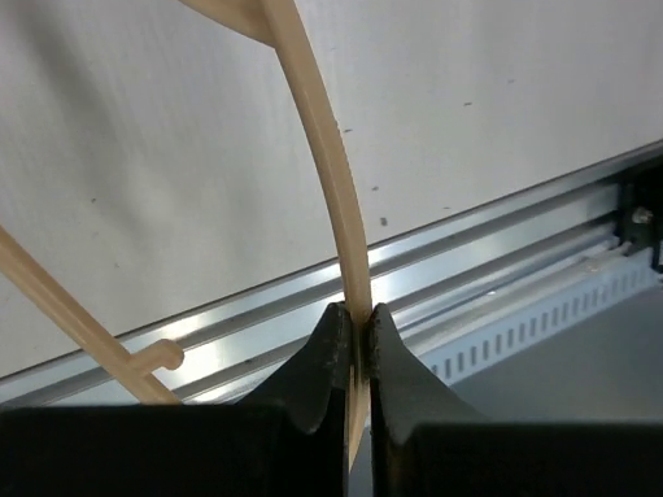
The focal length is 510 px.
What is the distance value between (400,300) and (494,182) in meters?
0.094

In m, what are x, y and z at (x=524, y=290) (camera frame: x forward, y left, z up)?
(0.358, -0.139, -0.030)

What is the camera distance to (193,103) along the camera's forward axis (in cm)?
22.2

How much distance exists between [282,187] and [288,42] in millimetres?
154

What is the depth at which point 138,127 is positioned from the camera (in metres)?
0.217

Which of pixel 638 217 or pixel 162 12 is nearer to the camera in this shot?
pixel 162 12

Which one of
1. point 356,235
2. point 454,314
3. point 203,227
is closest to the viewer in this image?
point 356,235

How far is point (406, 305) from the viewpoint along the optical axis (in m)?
0.318

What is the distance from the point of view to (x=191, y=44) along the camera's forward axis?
21.3 centimetres

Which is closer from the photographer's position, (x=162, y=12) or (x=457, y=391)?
(x=162, y=12)

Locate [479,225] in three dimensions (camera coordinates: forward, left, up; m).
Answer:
(0.320, -0.094, 0.015)

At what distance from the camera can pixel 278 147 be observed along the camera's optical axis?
24.5 cm

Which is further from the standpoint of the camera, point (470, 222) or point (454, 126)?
point (470, 222)

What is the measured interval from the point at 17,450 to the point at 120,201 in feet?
0.681

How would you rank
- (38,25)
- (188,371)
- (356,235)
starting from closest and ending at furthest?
(356,235) → (38,25) → (188,371)

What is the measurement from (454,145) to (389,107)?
50 mm

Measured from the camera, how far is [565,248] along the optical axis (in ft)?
1.185

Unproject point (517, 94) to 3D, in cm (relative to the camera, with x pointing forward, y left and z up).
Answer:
(29.2, -10.9, 9.1)

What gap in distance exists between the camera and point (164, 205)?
9.19 inches

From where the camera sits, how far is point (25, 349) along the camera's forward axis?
23.2 centimetres

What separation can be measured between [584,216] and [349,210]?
0.978ft

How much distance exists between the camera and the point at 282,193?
10.05 inches
